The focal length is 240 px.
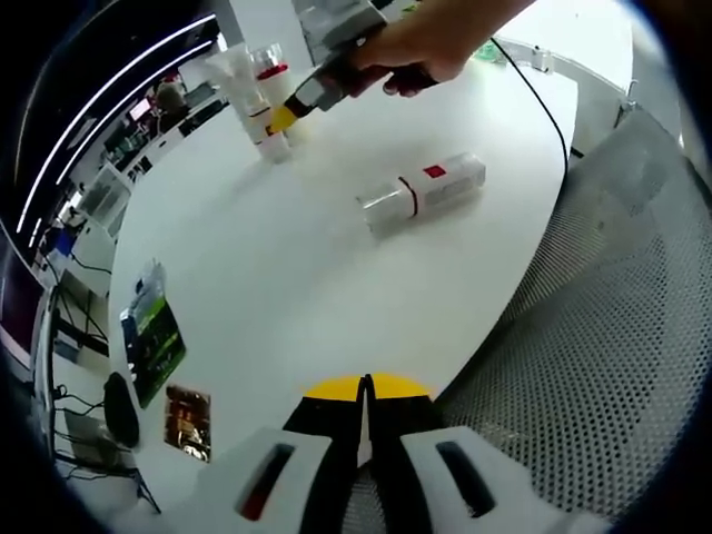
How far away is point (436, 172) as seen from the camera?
0.571 ft

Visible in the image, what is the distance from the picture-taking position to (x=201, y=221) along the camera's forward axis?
0.26 m

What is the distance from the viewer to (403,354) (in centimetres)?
13.8

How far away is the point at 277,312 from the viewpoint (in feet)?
0.56

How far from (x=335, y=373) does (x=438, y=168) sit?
0.17 metres

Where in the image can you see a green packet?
(150, 334)

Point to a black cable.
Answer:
[535,94]

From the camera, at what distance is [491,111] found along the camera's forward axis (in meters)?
0.29

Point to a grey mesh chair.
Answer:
(590, 334)

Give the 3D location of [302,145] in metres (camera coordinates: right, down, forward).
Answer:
(-0.085, -0.179, 0.305)

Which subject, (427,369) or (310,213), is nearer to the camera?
(427,369)

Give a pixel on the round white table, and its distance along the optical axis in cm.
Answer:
(278,289), 18.0 cm

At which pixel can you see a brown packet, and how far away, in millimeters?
[186, 421], 127 millimeters

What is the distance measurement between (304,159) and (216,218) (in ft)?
0.45

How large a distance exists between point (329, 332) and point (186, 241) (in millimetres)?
238

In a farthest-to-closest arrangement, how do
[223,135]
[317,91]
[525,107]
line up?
[223,135] > [525,107] > [317,91]

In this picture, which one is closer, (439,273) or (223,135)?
(439,273)

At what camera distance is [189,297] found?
7.66 inches

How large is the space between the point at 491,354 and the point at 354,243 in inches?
5.23

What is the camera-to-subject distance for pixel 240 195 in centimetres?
26.7

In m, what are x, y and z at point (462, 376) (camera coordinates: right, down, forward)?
(0.063, 0.067, 0.124)

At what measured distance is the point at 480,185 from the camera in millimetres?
190
